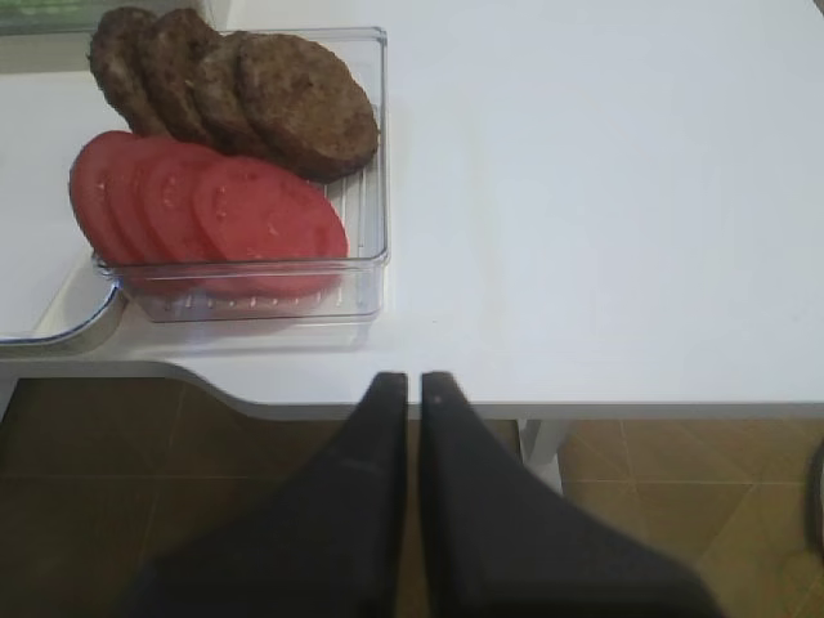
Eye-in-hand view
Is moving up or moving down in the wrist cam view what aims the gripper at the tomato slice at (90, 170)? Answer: Up.
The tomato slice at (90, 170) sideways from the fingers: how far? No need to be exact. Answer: Left: 15 cm.
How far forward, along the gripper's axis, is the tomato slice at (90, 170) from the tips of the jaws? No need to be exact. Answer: Roughly 18 cm.
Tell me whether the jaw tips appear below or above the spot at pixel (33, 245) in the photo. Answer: Below.
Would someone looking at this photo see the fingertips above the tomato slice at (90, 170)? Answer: No.
